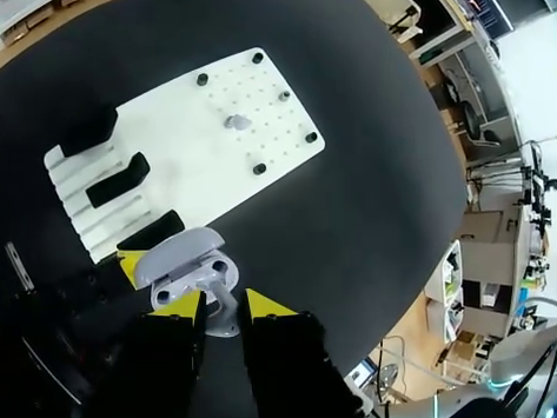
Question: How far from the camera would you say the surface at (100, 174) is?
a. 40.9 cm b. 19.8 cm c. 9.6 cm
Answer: b

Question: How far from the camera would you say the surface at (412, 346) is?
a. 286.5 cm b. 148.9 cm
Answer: b

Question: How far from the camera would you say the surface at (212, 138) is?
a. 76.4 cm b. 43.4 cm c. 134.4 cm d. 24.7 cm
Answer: d

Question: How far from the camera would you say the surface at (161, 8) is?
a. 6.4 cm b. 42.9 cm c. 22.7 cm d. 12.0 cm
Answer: c

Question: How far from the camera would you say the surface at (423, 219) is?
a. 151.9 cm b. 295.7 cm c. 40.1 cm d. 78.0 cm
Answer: c

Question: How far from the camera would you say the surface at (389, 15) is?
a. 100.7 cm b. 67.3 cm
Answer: a

